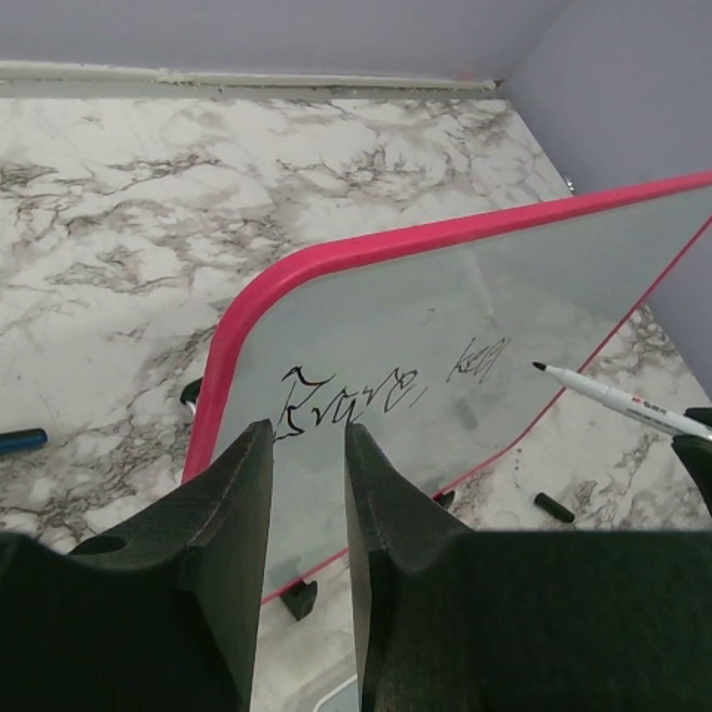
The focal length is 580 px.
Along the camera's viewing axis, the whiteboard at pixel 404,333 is 19.8 cm out.
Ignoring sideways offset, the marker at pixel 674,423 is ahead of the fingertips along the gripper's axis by 6.1 cm.
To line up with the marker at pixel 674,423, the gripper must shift right.
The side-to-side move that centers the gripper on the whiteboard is 3.1 cm to the right.
